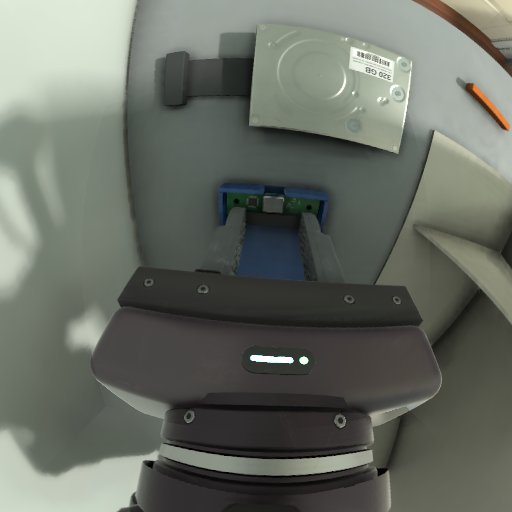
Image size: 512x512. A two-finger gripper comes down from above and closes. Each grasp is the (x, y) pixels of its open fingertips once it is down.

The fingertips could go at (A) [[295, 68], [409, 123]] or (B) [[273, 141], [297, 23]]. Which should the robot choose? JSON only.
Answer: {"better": "B", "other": "finger_hits_object"}

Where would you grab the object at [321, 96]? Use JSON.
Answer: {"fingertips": [[322, 149], [336, 30]]}

